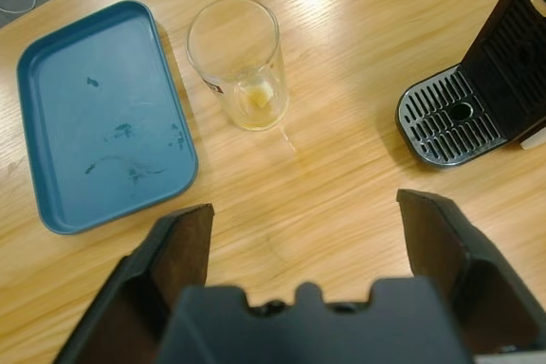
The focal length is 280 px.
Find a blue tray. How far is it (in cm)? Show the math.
Position in the image: (97, 121)
Opposite edges: (26, 141), (176, 92)
Span in the image = √((176 − 26)² + (141 − 92)²) = 158 px
Physical span ≈ 16.8 cm
Depth = focal length × physical span / span in the image = 280 × 16.8 / 158 = 29.8 cm
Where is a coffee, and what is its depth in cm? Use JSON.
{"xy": [259, 98], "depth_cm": 23.2}
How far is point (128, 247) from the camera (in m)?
0.275
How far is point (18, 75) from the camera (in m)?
0.298
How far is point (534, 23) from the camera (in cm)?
17.1
